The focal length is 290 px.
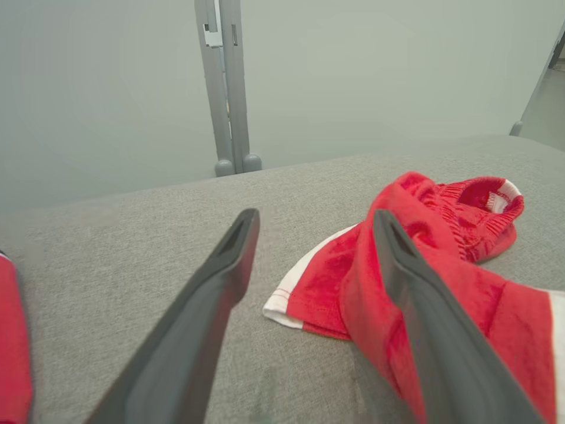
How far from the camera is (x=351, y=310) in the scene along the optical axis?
0.542 ft

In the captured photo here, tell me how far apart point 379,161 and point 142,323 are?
0.33 metres

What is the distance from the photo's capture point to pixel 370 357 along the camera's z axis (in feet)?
0.50

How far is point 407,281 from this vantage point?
0.07 metres

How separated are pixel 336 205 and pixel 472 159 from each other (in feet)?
0.82

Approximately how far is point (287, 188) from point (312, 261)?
0.13 meters

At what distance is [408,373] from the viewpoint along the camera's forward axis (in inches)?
4.33

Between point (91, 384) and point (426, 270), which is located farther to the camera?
point (91, 384)

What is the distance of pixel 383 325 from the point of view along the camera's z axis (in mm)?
122

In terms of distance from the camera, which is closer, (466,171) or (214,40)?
(466,171)

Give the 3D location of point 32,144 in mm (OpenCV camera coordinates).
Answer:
(-426, -115, 505)

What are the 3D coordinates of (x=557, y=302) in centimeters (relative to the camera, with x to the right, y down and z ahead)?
(10.3, 3.5, 9.8)

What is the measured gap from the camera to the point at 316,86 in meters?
0.62

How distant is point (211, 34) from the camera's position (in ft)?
1.64

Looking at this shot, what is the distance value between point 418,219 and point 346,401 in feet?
0.34

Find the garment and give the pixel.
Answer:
[459,253]

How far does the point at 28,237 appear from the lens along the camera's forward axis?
0.875ft

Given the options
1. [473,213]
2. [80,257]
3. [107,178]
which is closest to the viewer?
[473,213]
